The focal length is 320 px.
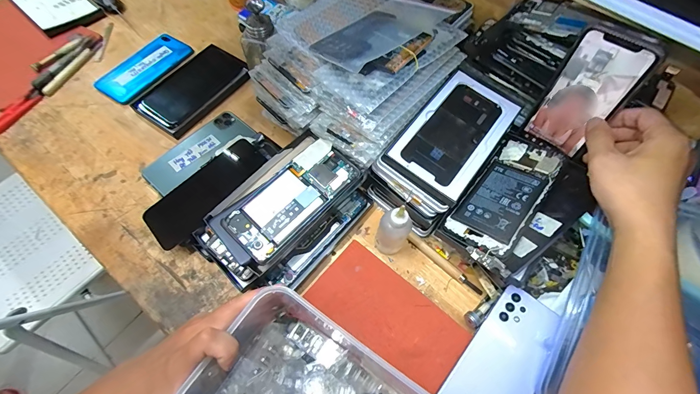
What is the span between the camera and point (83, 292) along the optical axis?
2.164 feet

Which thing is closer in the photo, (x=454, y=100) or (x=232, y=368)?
(x=232, y=368)

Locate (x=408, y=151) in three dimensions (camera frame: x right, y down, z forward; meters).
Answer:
(0.069, -0.053, 0.382)

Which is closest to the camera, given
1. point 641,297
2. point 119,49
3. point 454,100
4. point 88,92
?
point 641,297

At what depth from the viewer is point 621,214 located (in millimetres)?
300

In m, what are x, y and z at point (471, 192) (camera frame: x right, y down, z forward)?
(0.144, -0.005, 0.384)

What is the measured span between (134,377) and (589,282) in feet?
1.50

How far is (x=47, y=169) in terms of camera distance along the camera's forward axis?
45.1 centimetres

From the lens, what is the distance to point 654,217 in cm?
28.2

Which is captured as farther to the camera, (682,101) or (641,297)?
(682,101)

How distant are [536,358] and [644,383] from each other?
0.10 meters

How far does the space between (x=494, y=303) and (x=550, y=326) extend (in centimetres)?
5.6

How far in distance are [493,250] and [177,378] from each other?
313 millimetres

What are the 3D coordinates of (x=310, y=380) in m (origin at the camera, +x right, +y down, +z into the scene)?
(-0.037, 0.177, 0.311)

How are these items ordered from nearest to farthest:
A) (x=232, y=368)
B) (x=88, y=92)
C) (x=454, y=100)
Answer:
(x=232, y=368), (x=454, y=100), (x=88, y=92)

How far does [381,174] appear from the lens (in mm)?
405

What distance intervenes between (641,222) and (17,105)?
786 millimetres

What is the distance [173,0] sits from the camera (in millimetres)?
630

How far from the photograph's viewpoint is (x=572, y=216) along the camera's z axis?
35.3 centimetres

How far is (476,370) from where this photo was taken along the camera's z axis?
1.110ft

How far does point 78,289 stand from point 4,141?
12.71 inches

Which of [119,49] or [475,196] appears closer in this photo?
[475,196]

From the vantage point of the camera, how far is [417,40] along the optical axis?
37.0cm
